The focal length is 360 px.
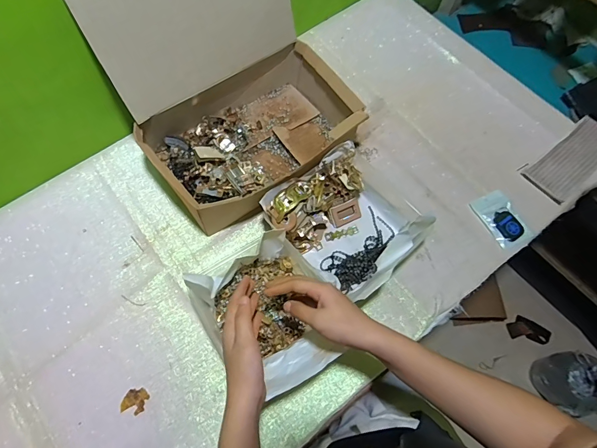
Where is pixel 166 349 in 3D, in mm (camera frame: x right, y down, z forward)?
(-202, 190, 526)

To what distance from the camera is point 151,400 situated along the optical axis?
499 millimetres

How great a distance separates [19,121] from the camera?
1.630 feet

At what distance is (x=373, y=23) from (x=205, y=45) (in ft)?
1.431

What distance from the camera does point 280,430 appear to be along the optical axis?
0.496m

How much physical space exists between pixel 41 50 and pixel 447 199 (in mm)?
667

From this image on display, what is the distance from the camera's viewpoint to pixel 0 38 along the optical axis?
411 millimetres

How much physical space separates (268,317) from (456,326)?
964 mm

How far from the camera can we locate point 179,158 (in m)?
0.613

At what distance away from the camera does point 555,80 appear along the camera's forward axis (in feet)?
3.078

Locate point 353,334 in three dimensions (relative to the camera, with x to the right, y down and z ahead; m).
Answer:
(0.059, 0.121, 0.395)

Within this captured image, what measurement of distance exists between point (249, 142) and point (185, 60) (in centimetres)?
17.6

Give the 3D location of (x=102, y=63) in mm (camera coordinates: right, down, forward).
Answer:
(-272, -223, 474)

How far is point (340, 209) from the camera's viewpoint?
2.019ft

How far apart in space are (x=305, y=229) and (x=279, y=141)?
7.41 inches

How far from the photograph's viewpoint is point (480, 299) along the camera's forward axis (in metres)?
1.254

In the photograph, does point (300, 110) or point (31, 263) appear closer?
point (31, 263)

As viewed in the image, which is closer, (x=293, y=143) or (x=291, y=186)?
(x=291, y=186)

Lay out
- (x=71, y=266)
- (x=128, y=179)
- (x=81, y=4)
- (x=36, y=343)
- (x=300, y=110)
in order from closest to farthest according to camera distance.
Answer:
(x=81, y=4), (x=36, y=343), (x=71, y=266), (x=128, y=179), (x=300, y=110)

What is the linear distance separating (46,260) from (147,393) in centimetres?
28.1

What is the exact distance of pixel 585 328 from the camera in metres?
1.263

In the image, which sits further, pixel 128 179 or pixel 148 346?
pixel 128 179

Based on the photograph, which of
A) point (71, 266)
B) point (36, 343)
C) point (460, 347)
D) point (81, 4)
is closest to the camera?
point (81, 4)
